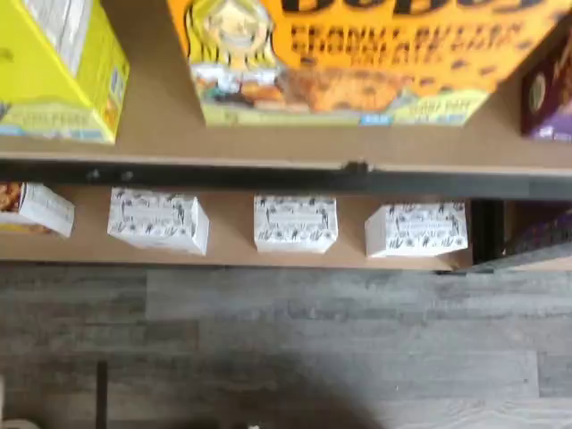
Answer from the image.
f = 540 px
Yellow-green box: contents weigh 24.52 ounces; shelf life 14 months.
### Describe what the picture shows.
Shelves hold a large orange peanut butter chocolate chip box, a yellow-green box and several small white patterned boxes, next to a grey wood-look floor.

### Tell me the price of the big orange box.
I can't tell the price of the orange box from this photo.

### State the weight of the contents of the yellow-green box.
The contents of the yellow-green box weigh 24.52 ounces.

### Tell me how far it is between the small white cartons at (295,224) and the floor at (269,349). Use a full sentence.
The straight-line distance between the small white cartons at (295,224) and the floor at (269,349) is 32.0 centimeters.

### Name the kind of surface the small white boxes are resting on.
A brown shelf

